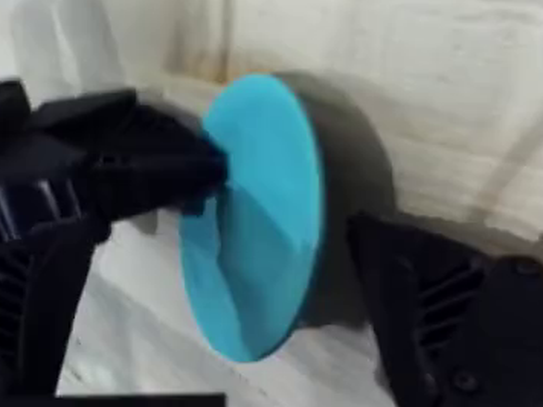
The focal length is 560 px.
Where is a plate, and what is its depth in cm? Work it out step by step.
Location: (253, 220)
Endpoints: (244, 362), (260, 76)
Size in pixels = √((260 - 244)² + (362 - 76)²) = 286 px
Actual size ≈ 11.0 cm
Distance = focal length × actual size / size in pixels = 560 × 11.0 / 286 = 21.5 cm
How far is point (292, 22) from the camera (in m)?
0.227
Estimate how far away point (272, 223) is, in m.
0.213
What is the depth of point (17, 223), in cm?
22.7
